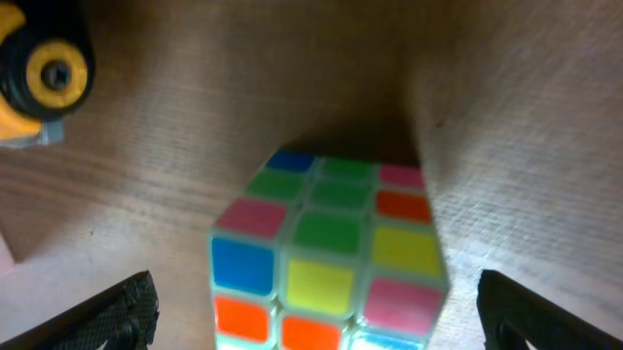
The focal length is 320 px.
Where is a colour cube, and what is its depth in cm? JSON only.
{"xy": [329, 277], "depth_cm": 7.0}
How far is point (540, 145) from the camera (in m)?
0.102
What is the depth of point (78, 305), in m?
0.071
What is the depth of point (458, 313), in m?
0.138
